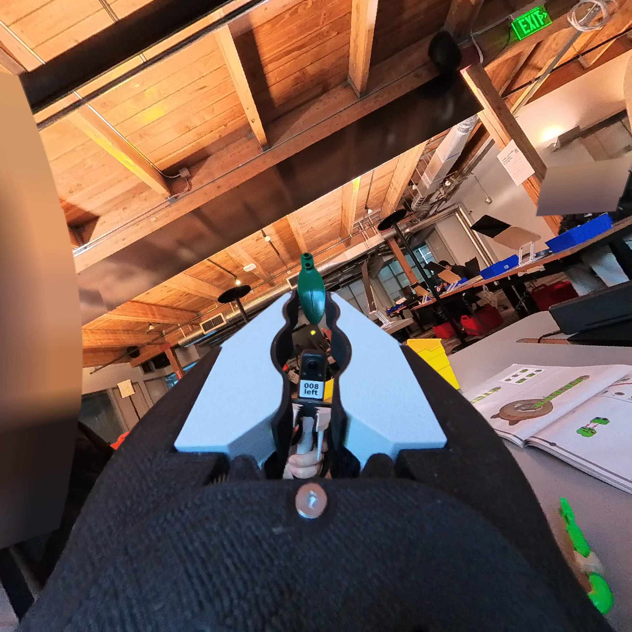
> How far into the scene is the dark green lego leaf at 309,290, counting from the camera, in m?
0.15 m
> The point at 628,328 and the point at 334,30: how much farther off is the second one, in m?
2.07 m
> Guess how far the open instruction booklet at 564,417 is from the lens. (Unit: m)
0.28 m
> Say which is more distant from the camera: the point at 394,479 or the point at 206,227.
the point at 206,227
